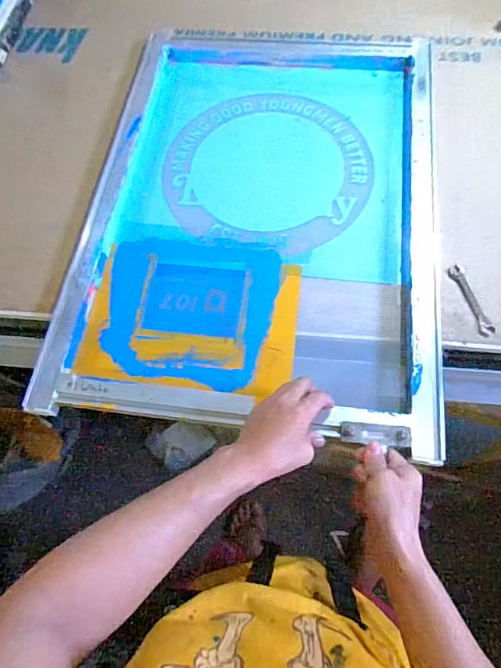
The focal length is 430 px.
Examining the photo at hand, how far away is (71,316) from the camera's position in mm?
625

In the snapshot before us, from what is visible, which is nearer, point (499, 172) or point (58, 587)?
point (58, 587)

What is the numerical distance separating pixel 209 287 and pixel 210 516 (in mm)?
337

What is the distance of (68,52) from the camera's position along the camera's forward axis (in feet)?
2.890

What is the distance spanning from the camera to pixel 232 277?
655 mm

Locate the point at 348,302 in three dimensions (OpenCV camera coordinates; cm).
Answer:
(14.2, -4.6, 63.0)

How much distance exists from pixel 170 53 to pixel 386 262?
22.71 inches

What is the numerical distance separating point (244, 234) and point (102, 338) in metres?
0.268

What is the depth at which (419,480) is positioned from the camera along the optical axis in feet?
1.552

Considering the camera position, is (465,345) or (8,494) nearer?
(465,345)

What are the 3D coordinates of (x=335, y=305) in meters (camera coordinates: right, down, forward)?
(0.123, -0.042, 0.630)

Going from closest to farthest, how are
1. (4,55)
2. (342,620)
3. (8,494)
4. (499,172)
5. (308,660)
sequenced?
(308,660) < (342,620) < (499,172) < (4,55) < (8,494)

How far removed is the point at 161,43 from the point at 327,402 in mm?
760

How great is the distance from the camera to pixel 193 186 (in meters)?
0.727

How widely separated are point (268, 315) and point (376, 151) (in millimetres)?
349

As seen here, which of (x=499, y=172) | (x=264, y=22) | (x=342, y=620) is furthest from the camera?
(x=264, y=22)

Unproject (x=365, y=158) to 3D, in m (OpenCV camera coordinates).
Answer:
(0.193, -0.293, 0.725)

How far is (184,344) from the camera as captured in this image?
62.4 centimetres

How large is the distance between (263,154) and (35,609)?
698 mm

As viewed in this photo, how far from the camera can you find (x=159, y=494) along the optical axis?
16.74 inches

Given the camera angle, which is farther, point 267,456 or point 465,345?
point 465,345

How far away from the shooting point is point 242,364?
1.975ft

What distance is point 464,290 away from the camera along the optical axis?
627mm
